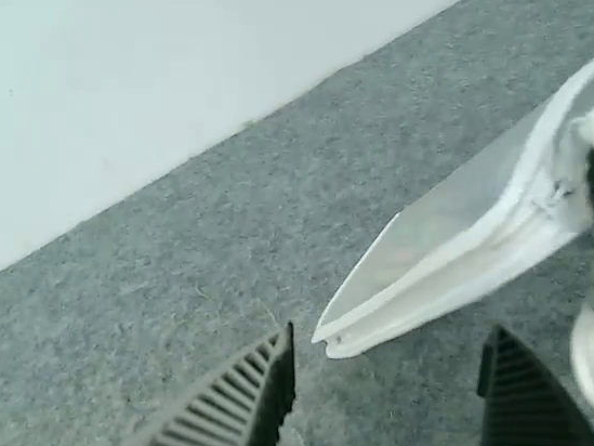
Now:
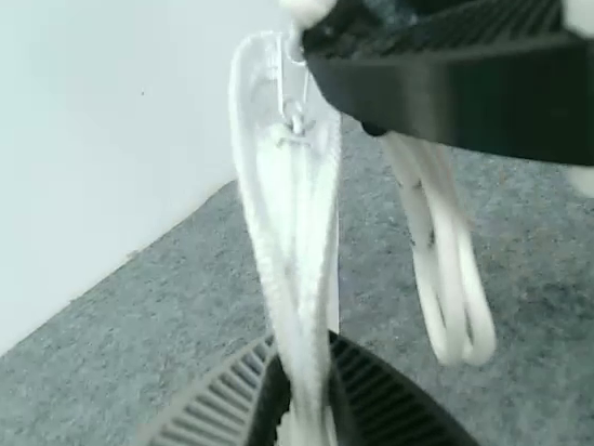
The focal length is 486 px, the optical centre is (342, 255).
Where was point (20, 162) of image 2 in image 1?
[163, 17]
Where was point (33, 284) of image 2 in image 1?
[160, 136]
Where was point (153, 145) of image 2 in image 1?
[281, 18]
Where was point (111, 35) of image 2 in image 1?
out of view
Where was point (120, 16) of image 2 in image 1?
out of view
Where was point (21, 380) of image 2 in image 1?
[146, 220]
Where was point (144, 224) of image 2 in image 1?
[260, 97]
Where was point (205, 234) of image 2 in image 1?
[317, 117]
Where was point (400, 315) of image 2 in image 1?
hidden
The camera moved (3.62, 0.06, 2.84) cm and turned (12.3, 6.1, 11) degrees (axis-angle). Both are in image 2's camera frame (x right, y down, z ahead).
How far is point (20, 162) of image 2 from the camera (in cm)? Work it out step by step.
Same point in image 1: (163, 17)
Lens distortion: small
With the camera's turn undone = (163, 17) rotated by (-12.3, -6.1, -11) degrees = (85, 168)
Shift in x = 85 - 20 = 65 px
Pixels from centre = 85 - 342 = -257 px
Depth = (focal length · move right - pixels from centre · move ahead) / shift = (486 · 3.62 - (-257) · 2.84) / 65 = (1759.32 - (-729.88)) / 65 = 2489.2 / 65 = 38.3 cm
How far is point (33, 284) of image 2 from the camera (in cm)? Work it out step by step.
Same point in image 1: (160, 136)
Lens distortion: small
With the camera's turn undone = (160, 136) rotated by (-12.3, -6.1, -11) degrees = (93, 282)
Shift in x = 93 - 33 = 60 px
Pixels from centre = 93 - 342 = -249 px
Depth = (focal length · move right - pixels from centre · move ahead) / shift = (486 · 3.62 - (-249) · 2.84) / 60 = (1759.32 - (-707.16)) / 60 = 2466.48 / 60 = 41.1 cm
